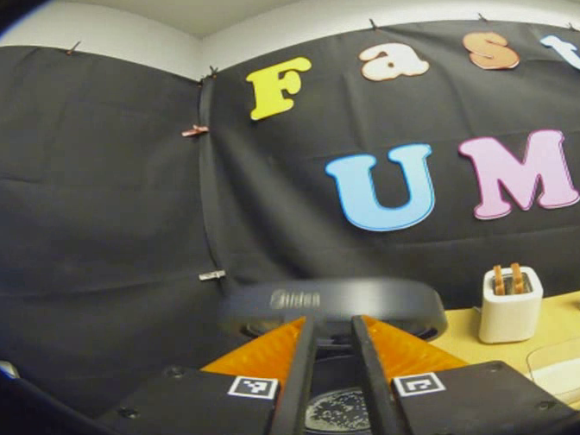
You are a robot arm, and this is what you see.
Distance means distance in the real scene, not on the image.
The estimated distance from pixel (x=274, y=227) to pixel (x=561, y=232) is 954mm.
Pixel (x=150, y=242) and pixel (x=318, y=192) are 636mm apart.
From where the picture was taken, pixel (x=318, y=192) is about 892mm away.
